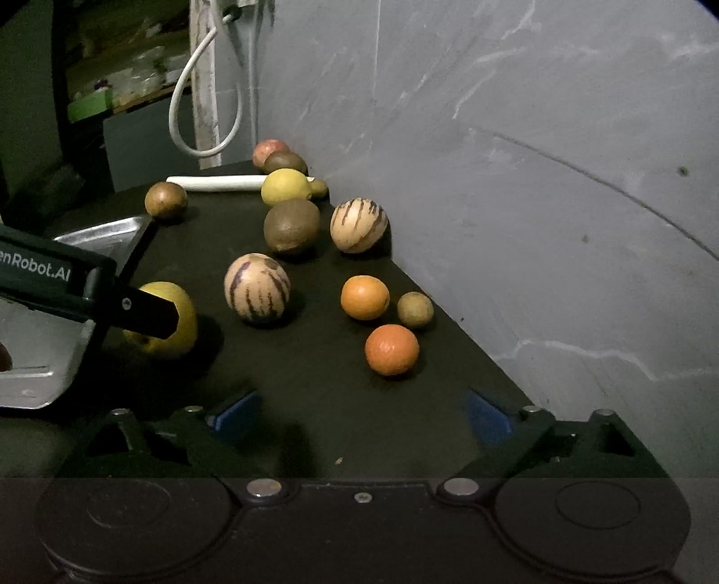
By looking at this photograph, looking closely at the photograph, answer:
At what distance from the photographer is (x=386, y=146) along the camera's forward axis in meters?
0.28

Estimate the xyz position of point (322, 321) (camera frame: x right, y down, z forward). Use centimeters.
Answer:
(-2.9, 1.0, 25.2)

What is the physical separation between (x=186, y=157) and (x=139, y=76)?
102.9 cm

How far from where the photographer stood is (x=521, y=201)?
0.575 ft

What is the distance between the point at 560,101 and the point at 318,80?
0.33 m

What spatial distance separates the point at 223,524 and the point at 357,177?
350mm

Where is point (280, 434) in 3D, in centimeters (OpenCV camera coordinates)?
(-4.7, 7.2, 17.9)

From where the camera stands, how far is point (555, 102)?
0.13m

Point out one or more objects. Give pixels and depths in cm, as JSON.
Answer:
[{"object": "striped melon", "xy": [257, 288], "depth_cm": 22.0}]

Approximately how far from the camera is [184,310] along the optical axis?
7.70 inches

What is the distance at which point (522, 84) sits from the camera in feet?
0.46

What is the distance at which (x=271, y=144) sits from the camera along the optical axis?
19.30 inches

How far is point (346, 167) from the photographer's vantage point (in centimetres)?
36.0

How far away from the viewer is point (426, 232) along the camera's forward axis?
0.875 feet

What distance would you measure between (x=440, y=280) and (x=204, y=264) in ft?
0.73

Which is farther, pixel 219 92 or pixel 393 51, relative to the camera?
pixel 219 92

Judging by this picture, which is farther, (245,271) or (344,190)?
(344,190)

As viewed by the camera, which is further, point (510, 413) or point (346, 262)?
point (346, 262)
